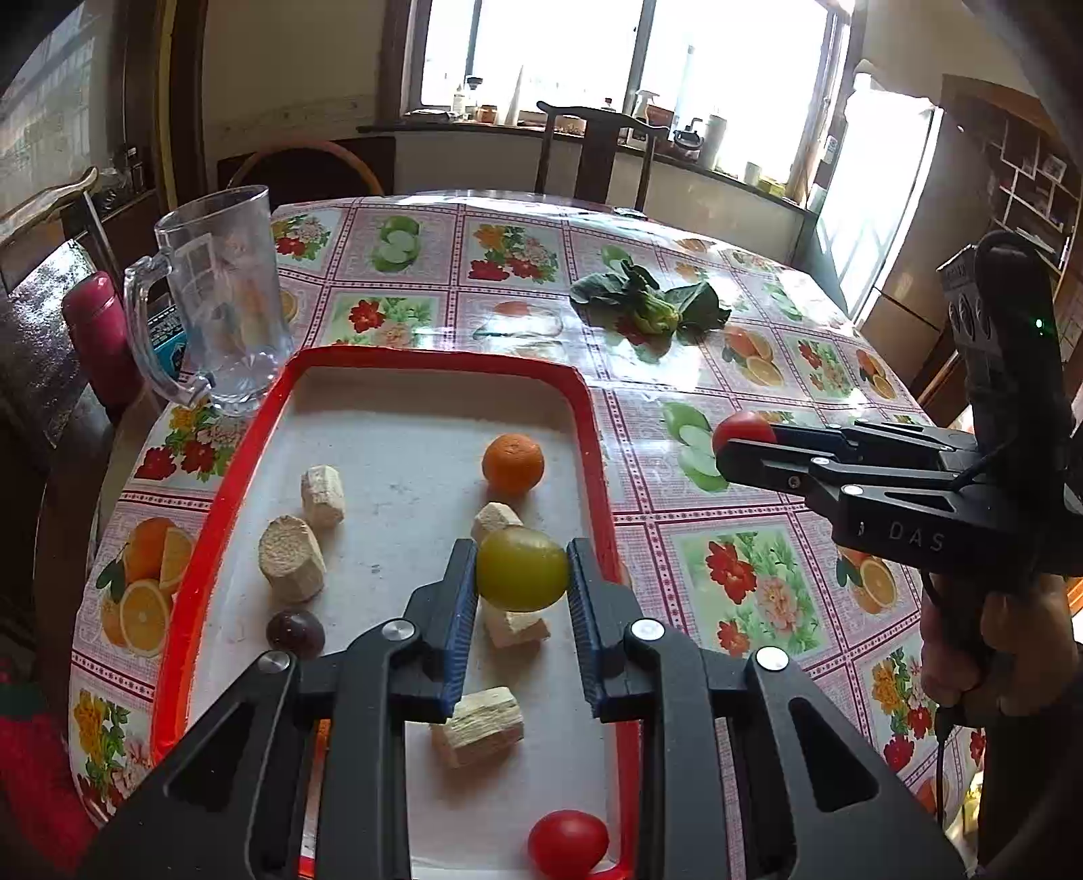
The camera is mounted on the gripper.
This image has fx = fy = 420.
Which half of the photo would you search to find the red tomato at (746, 426), left or right?
a) right
b) left

a) right

Which direction, left or right, is a sideways-moving arm going if it passes over the orange at (513, 466) before the red tomato at (746, 426)?
a) right
b) left

a) right

Does `assert z(the yellow-green fruit at (520, 566)) <= z(the red tomato at (746, 426))` pass, with z the distance along the camera's optical axis?
a) no
b) yes

b) yes

